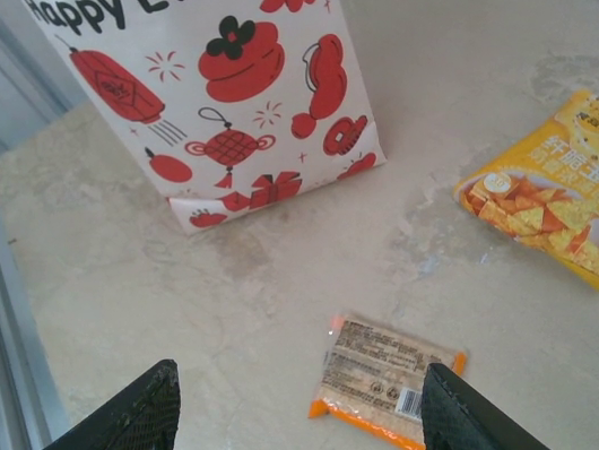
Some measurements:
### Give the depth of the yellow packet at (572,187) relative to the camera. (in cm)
I'd estimate 34.5 cm.

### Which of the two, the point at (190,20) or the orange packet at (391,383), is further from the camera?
The orange packet at (391,383), I'd say.

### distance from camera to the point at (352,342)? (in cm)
Roughly 31.8 cm.

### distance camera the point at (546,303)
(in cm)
It's about 31.5 cm away.

